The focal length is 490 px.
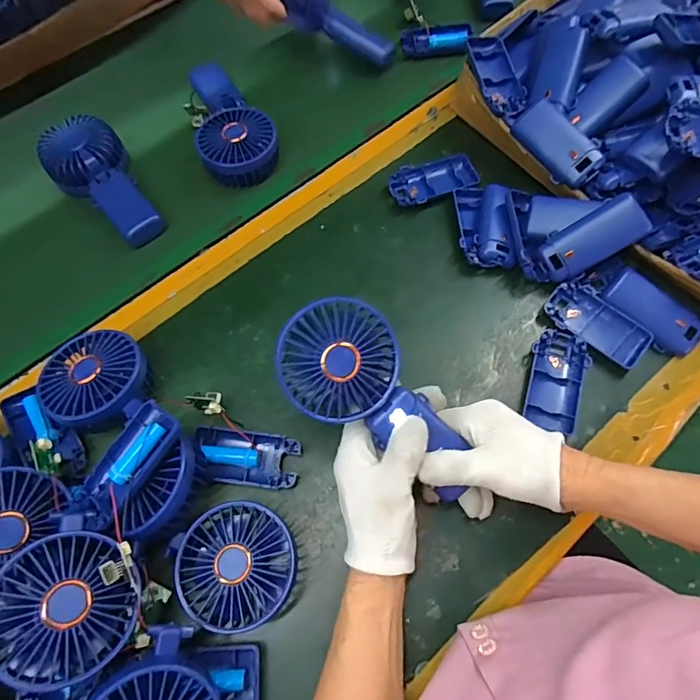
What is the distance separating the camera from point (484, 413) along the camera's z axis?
1.216 feet

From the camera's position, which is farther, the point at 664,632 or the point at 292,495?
the point at 292,495

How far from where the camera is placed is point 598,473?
33.7 cm

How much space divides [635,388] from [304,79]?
550mm

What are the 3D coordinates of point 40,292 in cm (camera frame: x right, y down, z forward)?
(-42.3, -7.8, 66.3)

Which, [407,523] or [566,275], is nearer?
[407,523]

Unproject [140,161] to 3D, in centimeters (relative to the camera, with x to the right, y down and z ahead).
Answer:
(-25.4, -22.8, 58.9)

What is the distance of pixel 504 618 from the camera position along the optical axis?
343mm

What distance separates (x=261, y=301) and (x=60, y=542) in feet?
0.862

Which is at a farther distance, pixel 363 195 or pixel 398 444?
pixel 363 195

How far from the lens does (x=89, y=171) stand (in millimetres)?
526

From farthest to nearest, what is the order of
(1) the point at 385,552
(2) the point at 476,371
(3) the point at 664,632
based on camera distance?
1. (2) the point at 476,371
2. (1) the point at 385,552
3. (3) the point at 664,632

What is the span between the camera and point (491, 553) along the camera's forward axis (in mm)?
391

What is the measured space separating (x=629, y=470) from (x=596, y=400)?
114mm

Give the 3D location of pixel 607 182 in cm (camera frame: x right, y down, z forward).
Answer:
(24.7, -16.1, 46.6)

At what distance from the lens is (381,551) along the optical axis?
0.329 metres

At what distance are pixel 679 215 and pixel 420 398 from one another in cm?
31.2

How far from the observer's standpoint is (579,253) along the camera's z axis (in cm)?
45.4

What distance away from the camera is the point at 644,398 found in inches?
17.29

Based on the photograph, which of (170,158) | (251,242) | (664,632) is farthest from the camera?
(170,158)

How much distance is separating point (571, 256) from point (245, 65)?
19.51 inches

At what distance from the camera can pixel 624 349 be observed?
1.490 feet

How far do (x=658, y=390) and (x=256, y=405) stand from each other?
0.365 metres
